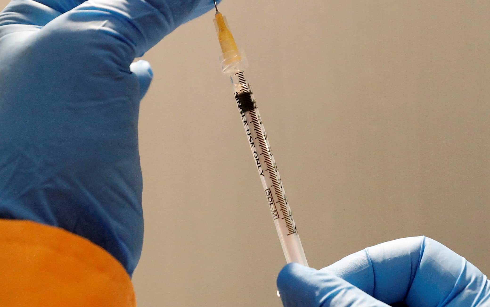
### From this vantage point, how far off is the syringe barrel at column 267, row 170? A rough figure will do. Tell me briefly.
The camera is 18 cm from the syringe barrel at column 267, row 170.

